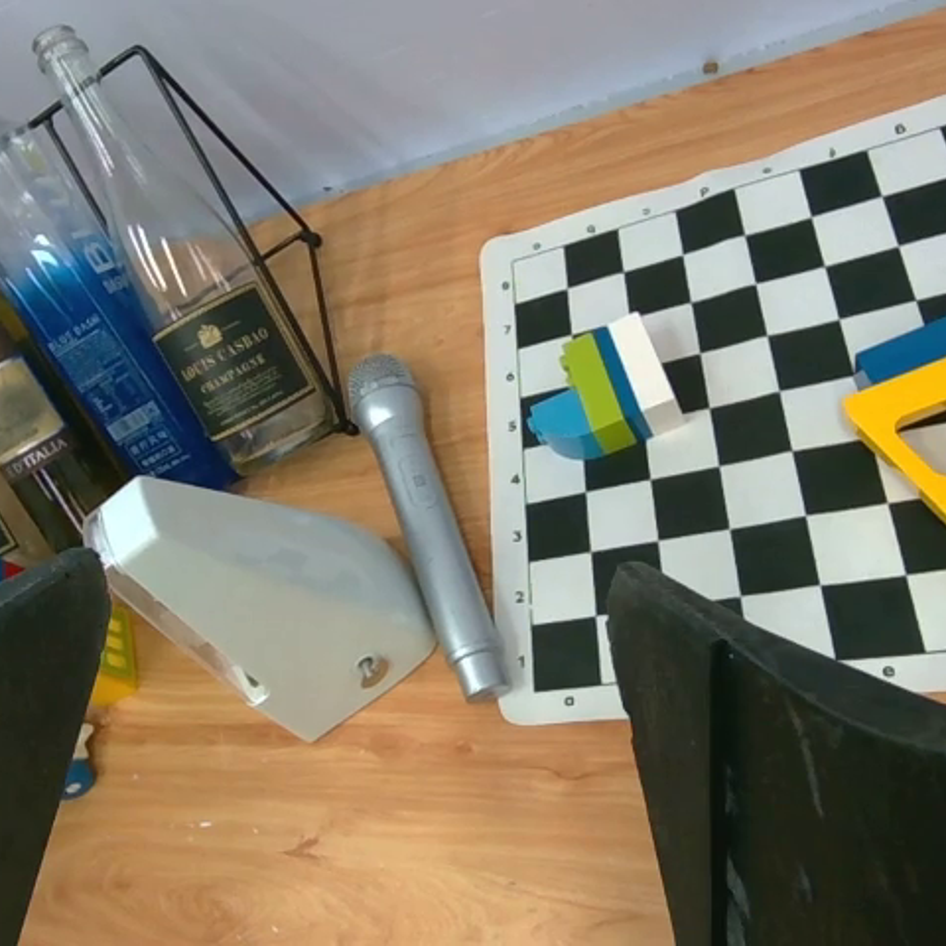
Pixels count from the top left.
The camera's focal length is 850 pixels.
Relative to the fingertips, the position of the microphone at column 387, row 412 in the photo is higher.
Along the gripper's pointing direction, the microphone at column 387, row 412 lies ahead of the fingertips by 29 centimeters.
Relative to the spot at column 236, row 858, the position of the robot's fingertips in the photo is higher.
